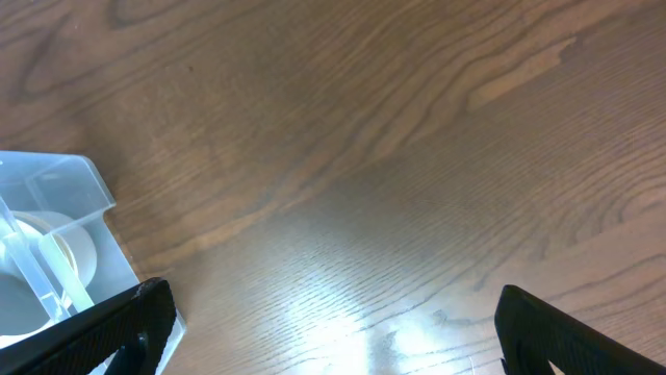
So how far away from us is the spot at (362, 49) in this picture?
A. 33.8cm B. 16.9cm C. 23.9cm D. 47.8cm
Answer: A.
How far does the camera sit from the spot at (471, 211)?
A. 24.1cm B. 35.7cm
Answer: B.
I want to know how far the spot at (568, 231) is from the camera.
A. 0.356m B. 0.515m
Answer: A.
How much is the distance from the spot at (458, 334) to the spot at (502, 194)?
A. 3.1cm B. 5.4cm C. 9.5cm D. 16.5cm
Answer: D.
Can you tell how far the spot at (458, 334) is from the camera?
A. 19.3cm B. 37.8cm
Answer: B.
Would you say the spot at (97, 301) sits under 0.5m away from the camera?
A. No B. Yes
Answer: B.
